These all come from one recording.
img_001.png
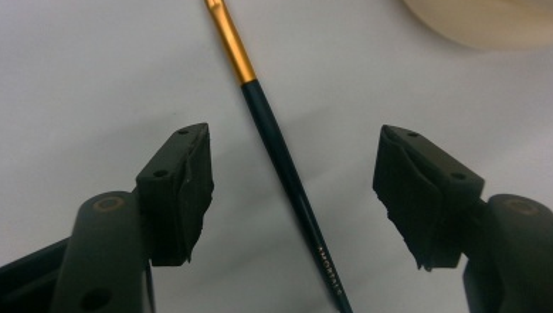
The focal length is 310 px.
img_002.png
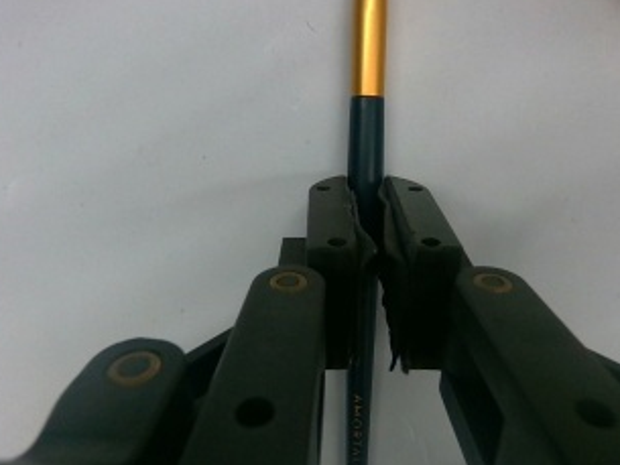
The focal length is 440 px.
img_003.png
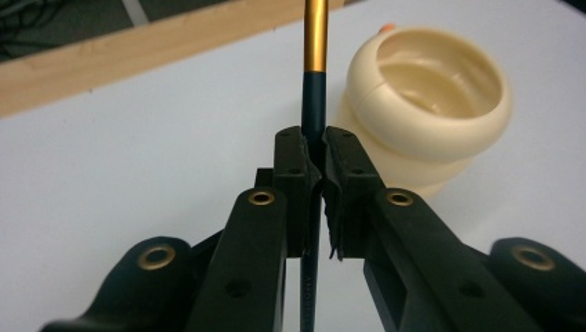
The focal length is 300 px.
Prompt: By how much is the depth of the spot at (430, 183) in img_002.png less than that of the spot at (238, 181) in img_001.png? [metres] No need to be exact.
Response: 0.02 metres

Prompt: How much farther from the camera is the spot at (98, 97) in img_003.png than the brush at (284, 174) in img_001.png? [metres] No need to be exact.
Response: 0.15 metres

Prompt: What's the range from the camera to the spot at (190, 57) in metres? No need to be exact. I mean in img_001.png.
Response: 0.12 metres

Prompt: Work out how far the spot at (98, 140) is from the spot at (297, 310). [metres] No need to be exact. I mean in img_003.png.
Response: 0.21 metres

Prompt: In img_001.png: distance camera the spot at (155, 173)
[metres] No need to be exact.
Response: 0.07 metres

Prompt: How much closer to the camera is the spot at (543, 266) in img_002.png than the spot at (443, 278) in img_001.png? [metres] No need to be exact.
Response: 0.03 metres

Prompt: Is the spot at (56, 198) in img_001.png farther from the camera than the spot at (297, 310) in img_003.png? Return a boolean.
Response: false

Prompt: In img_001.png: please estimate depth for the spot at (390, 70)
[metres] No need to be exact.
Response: 0.13 metres

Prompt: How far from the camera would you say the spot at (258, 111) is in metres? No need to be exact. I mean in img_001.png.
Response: 0.12 metres

